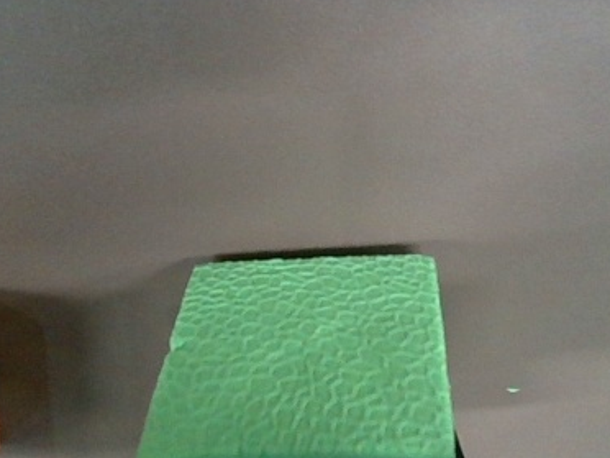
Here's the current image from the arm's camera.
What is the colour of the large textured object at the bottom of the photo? Bright green.
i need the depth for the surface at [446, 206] 156 mm
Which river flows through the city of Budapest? The Danube flows through Budapest.
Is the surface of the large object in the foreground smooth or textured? Textured.
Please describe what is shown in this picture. The picture shows a block-like object with a textured, cell-patterned face against a plain, dull surface, with a dark brownish shape at the left edge.
